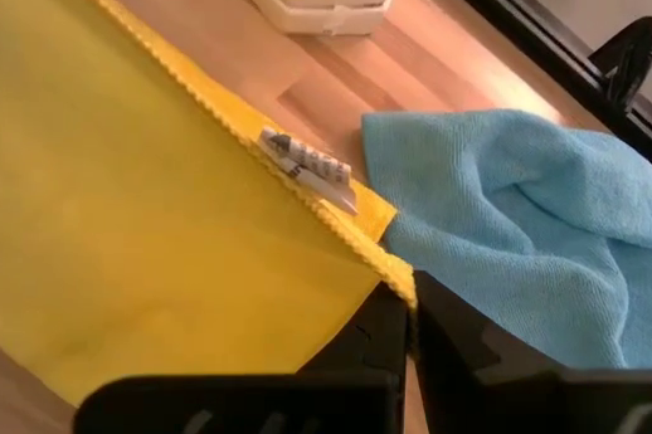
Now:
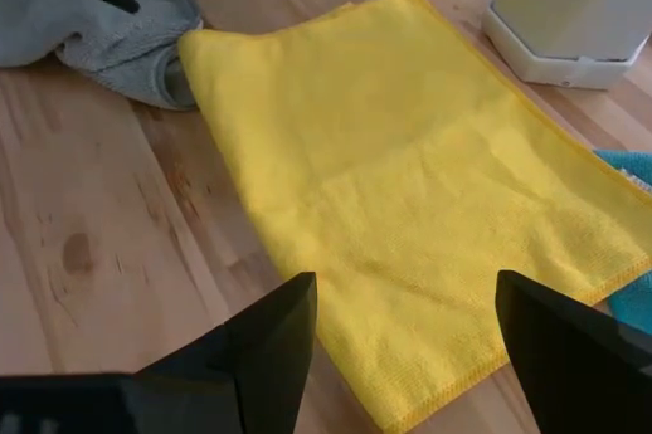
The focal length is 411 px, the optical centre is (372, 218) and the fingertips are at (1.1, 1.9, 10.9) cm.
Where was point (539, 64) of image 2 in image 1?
[295, 16]
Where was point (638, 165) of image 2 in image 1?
[405, 126]
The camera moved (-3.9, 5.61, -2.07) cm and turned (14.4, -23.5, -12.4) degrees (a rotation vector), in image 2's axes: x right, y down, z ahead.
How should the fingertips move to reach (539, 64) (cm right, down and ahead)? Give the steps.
In image 1: (295, 16)
Lens distortion: small
Corrected for the turn = (295, 16) rotated by (-14.4, 23.5, 12.4) degrees = (497, 136)
Shift in y = 136 - 64 = 72 px
Pixels from centre = 136 - 218 = -82 px
Depth = (focal length * move down - pixels from centre * move ahead) / shift = (411 * 5.61 - (-82) * (-2.07)) / 72 = (2305.71 - 169.74) / 72 = 2135.97 / 72 = 29.7 cm
Right of the camera ~ 12.2 cm
Down from the camera ~ -11.2 cm
From the fingertips = (right, down, depth) - fingertips = (12.2, -11.2, 29.7) - (1.1, 1.9, 10.9) = (11.1, -13.1, 18.8) cm
Is that point where the fingertips would close? no
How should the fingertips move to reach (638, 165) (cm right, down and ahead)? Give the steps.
In image 1: (405, 126)
Lens distortion: small
Corrected for the turn = (405, 126) rotated by (-14.4, 23.5, 12.4) degrees = (598, 256)
Shift in y = 256 - 165 = 91 px
Pixels from centre = 256 - 218 = 38 px
Depth = (focal length * move down - pixels from centre * move ahead) / shift = (411 * 5.61 - 38 * (-2.07)) / 91 = (2305.71 - (-78.66)) / 91 = 2384.37 / 91 = 26.2 cm
Right of the camera ~ 17.1 cm
Down from the camera ~ -3.4 cm
From the fingertips = (right, down, depth) - fingertips = (17.1, -3.4, 26.2) - (1.1, 1.9, 10.9) = (16.0, -5.3, 15.3) cm
Is that point where the fingertips would close? no
